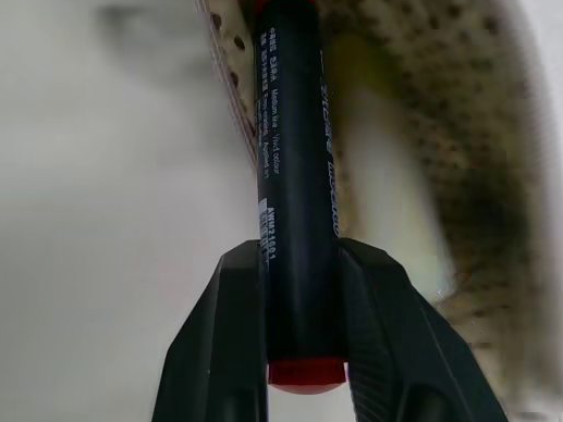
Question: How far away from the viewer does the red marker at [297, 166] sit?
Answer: Around 10.0 cm

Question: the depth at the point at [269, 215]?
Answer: Around 9.8 cm

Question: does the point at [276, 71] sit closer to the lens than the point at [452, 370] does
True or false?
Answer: False

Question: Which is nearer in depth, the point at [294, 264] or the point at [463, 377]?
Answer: The point at [463, 377]

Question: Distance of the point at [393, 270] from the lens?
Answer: Around 8.0 cm

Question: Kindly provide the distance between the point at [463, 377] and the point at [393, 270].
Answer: Around 2.3 cm

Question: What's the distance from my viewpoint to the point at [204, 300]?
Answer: Around 7.3 cm

